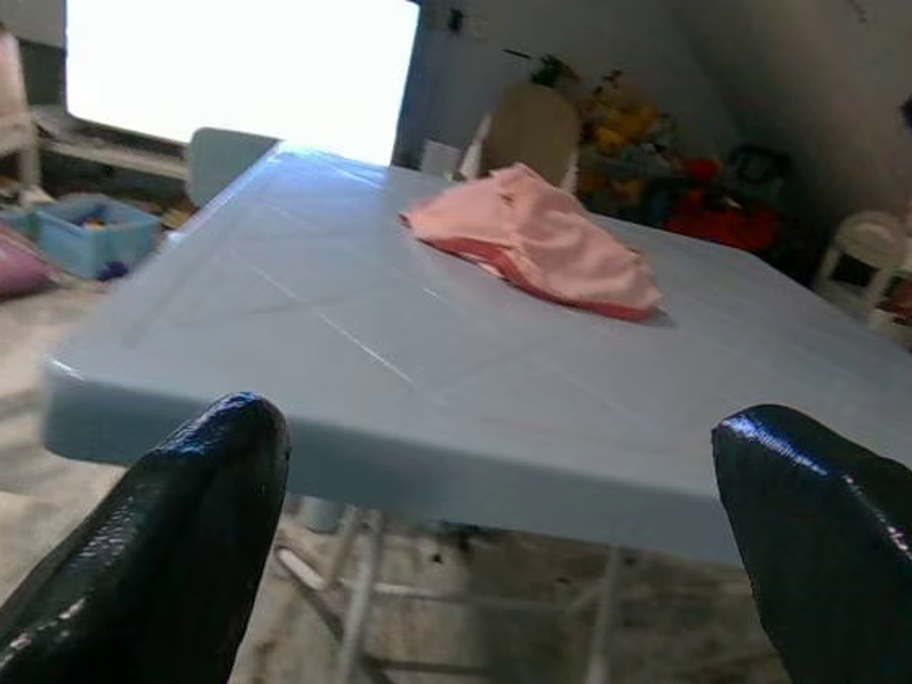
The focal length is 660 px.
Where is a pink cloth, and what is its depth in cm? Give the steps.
Position in the image: (508, 221)
Edge pixels: (449, 191), (659, 293)
Span in pixels = √((659 − 449)² + (293 − 191)²) = 233 px
Real span ≈ 20.8 cm
Distance = focal length × real span / span in pixels = 660 × 20.8 / 233 = 58.9 cm
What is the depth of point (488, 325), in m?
0.416
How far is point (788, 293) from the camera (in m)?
0.803
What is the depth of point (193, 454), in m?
0.074
